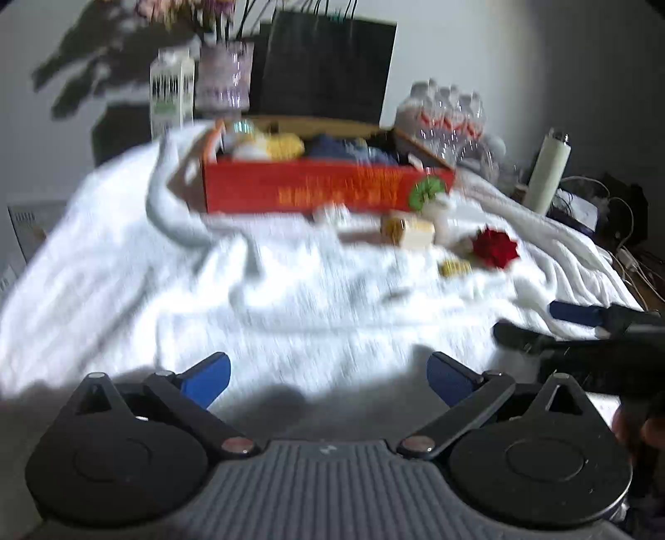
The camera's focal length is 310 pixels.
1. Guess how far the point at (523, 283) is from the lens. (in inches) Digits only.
11.2
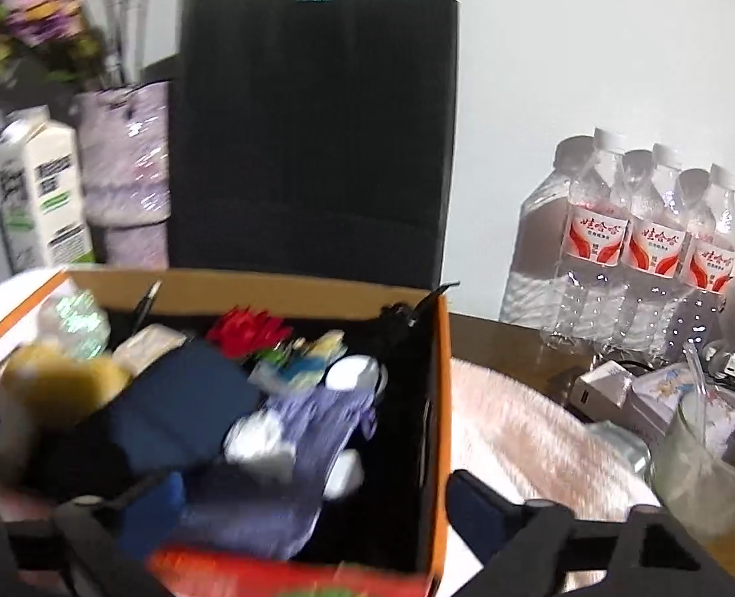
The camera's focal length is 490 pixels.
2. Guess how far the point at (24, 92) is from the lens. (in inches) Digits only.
22.1
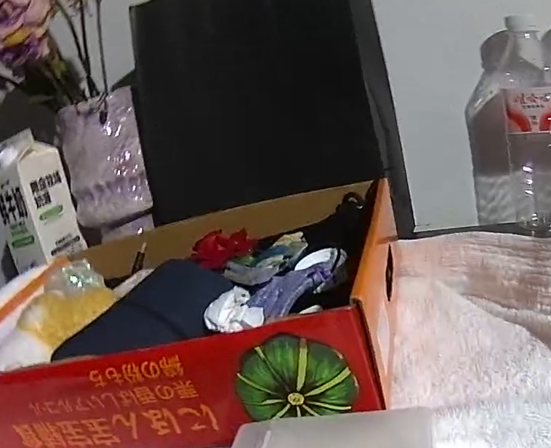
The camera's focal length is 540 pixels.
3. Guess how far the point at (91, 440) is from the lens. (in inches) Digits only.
11.3
